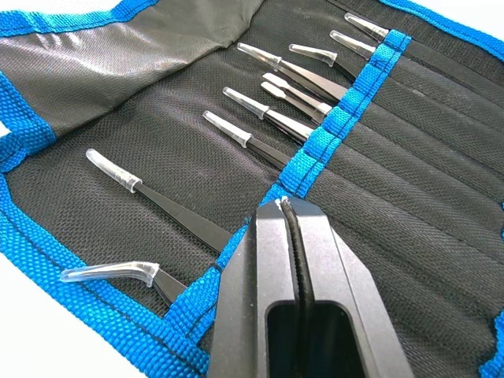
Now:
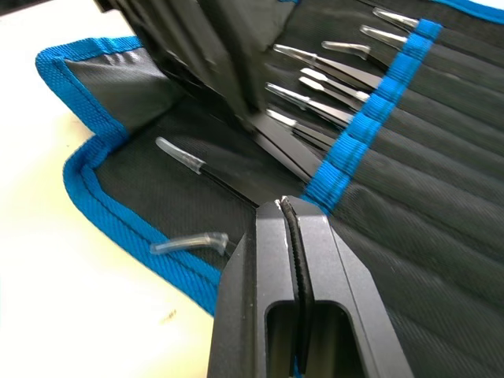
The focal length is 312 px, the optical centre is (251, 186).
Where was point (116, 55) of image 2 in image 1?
[52, 36]
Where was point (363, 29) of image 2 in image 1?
[332, 34]
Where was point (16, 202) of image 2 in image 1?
out of view
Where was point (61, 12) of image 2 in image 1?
out of view
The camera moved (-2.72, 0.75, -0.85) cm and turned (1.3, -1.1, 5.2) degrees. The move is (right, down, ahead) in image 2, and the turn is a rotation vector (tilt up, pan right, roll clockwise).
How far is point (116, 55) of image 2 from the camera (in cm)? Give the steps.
In image 1: (52, 36)
Lens distortion: small
Without the rotation = (52, 36) rotated by (-1.3, 1.1, -5.2) degrees = (50, 64)
Parallax in x = 50 − 116 = -66 px
Pixels from centre = 50 − 251 = -201 px
Depth = (focal length × move right − pixels from centre × move ahead) / parallax = (312 × (-2.72) − (-201) × (-0.85)) / (-66) = (-848.64 − 170.85) / (-66) = -1019.49 / (-66) = 15.4 cm
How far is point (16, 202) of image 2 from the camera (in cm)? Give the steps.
In image 1: out of view, so can't triangulate
Depth ≈ 11.2 cm
